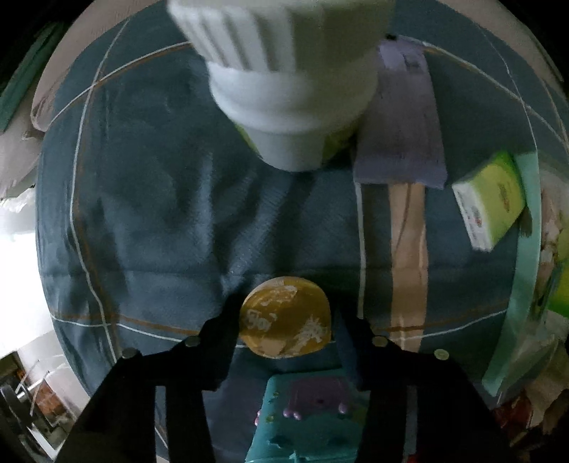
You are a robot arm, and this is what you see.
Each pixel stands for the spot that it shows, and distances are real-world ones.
The distance of the spot at pixel x=274, y=164 from the spot at pixel x=285, y=370 is about thirteen centimetres.
The distance separating the spot at pixel x=111, y=138 and the spot at pixel x=262, y=392 is roughly twenty-two centimetres.
From the viewpoint of this photo, the spot at pixel x=262, y=392 is fourteen centimetres away.
Measured from the camera, the closer of the spot at pixel x=285, y=370 and the spot at pixel x=133, y=180 is the spot at pixel x=133, y=180.
The direct distance between the spot at pixel x=251, y=383 and the spot at pixel x=133, y=180 works out to sixteen centimetres.
